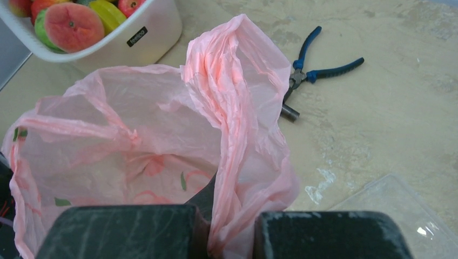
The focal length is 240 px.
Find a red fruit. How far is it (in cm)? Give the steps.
Position in the image: (73, 26)
Edge pixels: (47, 35), (98, 16)
Size in the image = √((98 - 47)² + (35 - 16)²) = 54 px
Actual size ≈ 7.8 cm
Depth = focal length × actual size / size in the image = 240 × 7.8 / 54 = 34.7 cm
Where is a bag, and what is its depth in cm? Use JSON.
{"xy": [126, 142], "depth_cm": 30.8}
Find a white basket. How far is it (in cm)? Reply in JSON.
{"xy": [152, 28], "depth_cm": 43.8}
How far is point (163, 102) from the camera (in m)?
0.304
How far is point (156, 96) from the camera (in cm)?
30.0
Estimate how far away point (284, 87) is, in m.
0.123
